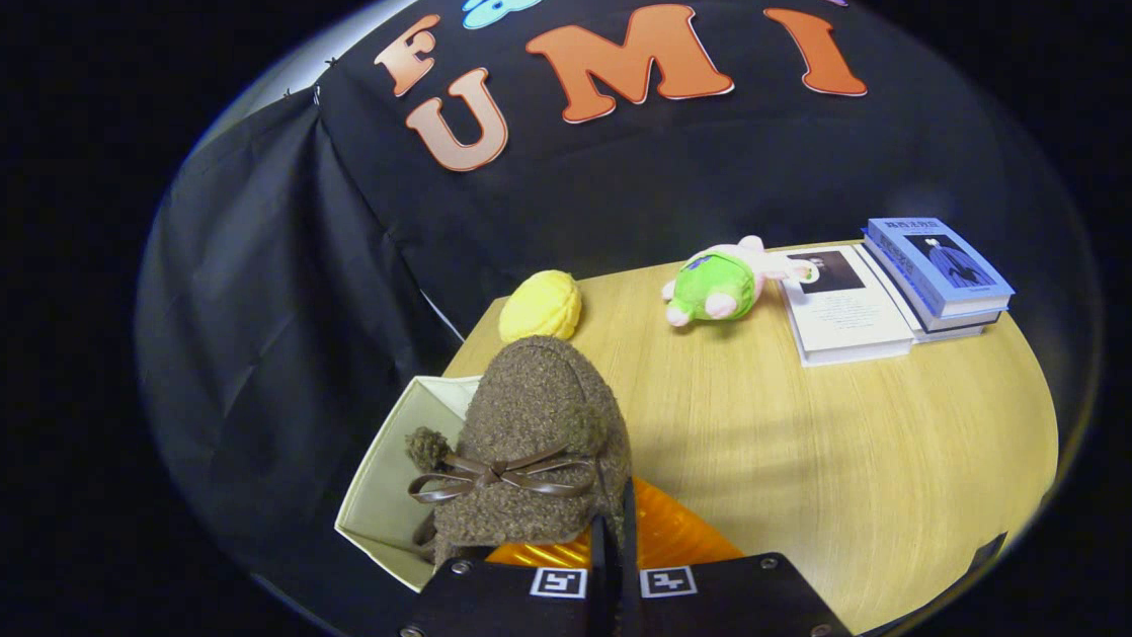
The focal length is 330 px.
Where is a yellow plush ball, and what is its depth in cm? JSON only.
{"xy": [541, 307], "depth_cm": 57.1}
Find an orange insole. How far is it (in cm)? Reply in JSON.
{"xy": [671, 536], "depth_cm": 9.3}
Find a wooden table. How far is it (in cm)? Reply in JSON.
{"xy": [819, 452], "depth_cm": 30.2}
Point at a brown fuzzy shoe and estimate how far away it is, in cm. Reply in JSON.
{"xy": [536, 431], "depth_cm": 13.0}
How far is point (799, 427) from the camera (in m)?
0.334
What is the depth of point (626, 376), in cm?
49.6
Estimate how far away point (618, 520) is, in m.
0.104
